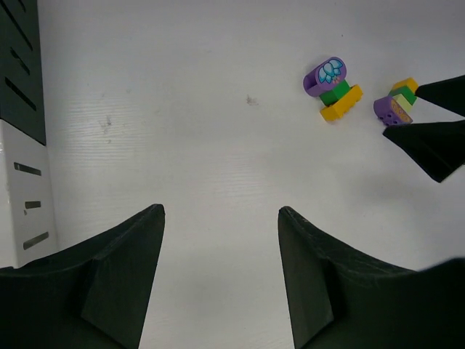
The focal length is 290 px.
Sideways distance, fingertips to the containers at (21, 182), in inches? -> That's 6.2 inches to the left.
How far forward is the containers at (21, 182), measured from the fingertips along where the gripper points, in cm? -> 5.5 centimeters from the fingertips.
